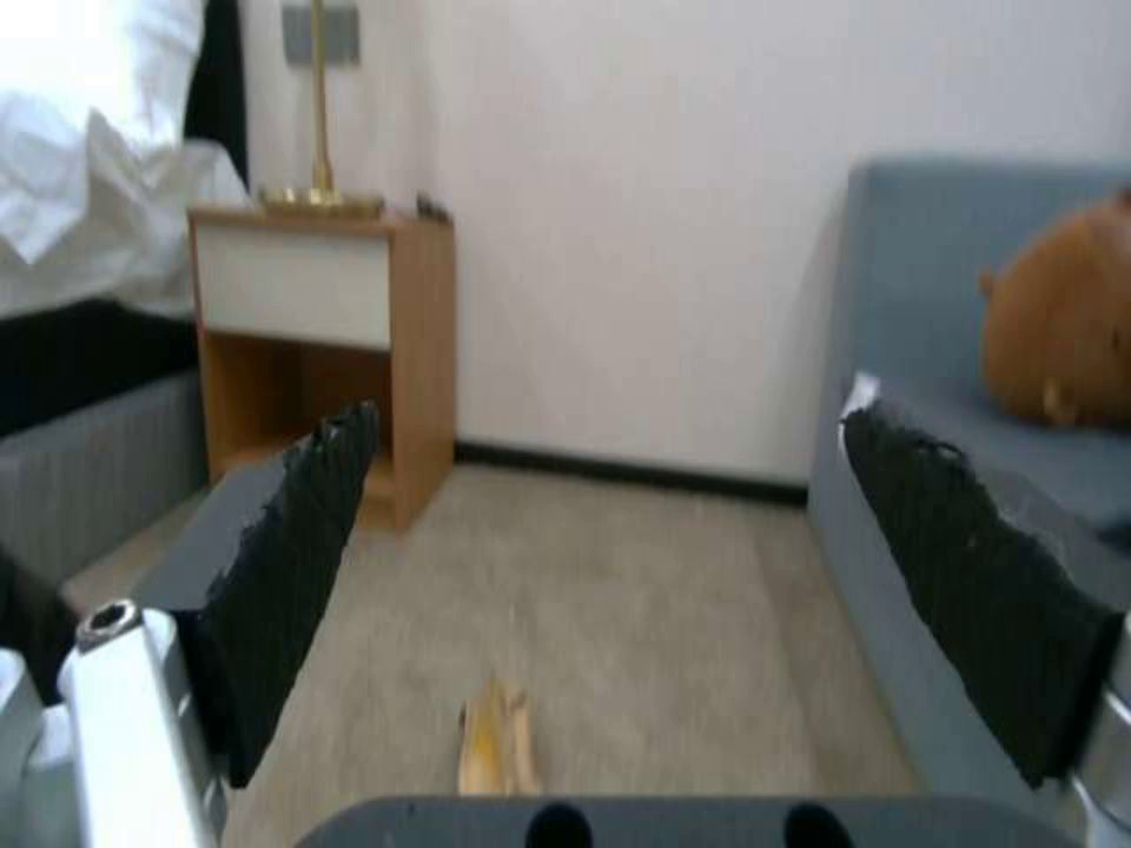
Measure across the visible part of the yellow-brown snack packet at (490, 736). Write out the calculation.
Real size ~ 8.1 cm
Opposite edges: (462, 736), (533, 736)
Size in the image = 533 - 462 = 71 px
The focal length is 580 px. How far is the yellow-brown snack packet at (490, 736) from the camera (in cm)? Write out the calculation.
Depth = focal length * real size / size in the image = 580 * 8.1 / 71 = 66.2 cm
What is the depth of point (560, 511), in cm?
122.2
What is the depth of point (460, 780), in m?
0.656
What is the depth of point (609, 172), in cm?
123.6
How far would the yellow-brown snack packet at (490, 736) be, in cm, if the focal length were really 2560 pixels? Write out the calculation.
Depth = focal length * real size / size in the image = 2560 * 8.1 / 71 = 292.1 cm
